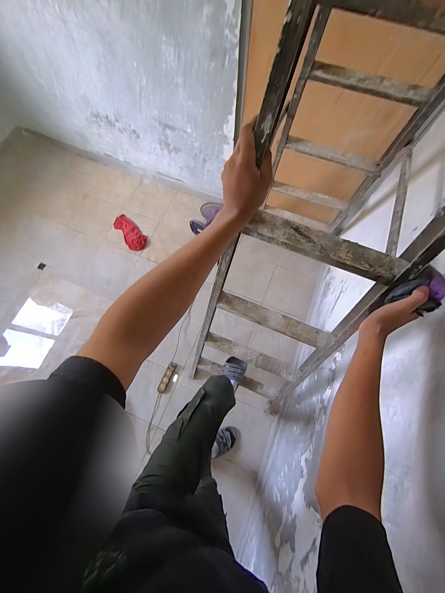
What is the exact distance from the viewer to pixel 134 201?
1.66m

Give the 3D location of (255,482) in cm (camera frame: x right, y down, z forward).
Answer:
(16.4, 92.9, 119.5)

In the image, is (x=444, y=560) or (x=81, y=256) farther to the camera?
(x=81, y=256)

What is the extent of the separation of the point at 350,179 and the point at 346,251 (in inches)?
41.60

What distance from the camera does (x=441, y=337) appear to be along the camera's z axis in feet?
1.59

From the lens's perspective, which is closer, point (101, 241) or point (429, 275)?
point (429, 275)

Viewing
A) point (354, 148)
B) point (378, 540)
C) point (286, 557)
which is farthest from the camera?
point (354, 148)

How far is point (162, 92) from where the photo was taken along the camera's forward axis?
1135 millimetres

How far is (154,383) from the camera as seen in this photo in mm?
1361

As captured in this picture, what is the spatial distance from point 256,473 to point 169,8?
78.59 inches

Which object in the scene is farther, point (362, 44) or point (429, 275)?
point (362, 44)

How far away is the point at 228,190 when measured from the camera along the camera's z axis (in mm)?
398

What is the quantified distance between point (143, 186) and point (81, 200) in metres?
0.44

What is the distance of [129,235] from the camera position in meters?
1.58

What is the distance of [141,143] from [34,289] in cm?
112.1

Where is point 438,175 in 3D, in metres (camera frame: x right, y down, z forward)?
(0.667, -0.373, 0.742)

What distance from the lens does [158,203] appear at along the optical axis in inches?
66.12

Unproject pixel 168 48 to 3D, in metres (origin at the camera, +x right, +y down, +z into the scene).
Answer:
(-0.218, -1.009, 0.975)

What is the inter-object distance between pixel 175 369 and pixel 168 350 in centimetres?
11.8

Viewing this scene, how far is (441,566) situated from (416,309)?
1.197 ft

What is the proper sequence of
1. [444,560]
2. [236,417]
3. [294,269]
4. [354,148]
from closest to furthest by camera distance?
[444,560], [354,148], [236,417], [294,269]

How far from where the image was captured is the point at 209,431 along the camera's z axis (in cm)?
63.1

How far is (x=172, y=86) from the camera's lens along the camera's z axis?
3.599 ft
